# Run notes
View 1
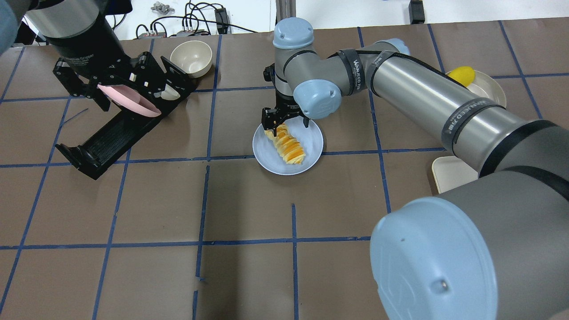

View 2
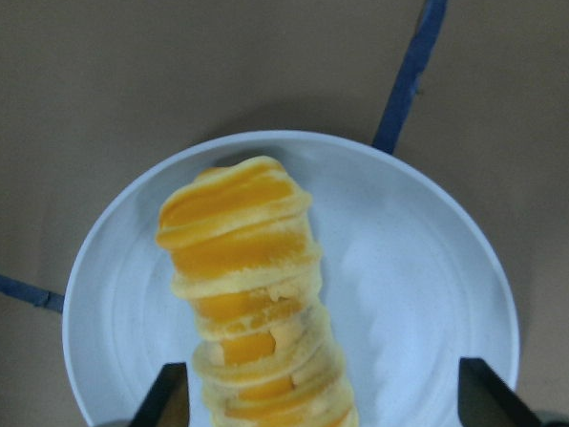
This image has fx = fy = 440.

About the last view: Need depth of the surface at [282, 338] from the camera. 172 mm.
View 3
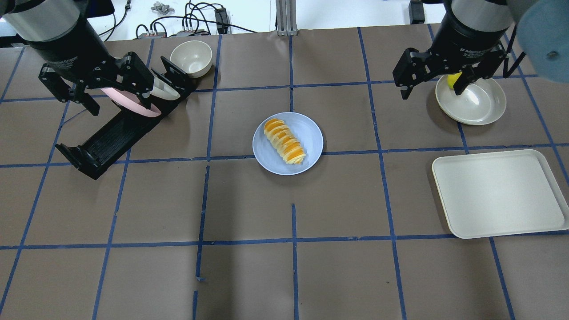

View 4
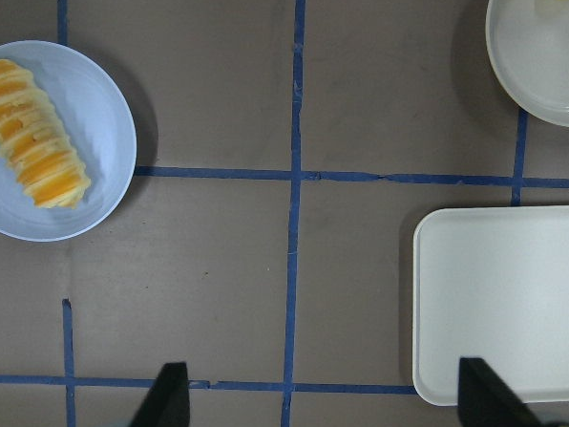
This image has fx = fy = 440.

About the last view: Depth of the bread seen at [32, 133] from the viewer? 425 mm.
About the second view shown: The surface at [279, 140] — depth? 174 mm.
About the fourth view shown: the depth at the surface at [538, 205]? 476 mm.
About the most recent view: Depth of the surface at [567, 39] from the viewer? 450 mm.
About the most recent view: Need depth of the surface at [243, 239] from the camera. 482 mm.
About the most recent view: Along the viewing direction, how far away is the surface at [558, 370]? 497 mm.
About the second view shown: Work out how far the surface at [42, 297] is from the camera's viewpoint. 231 mm.
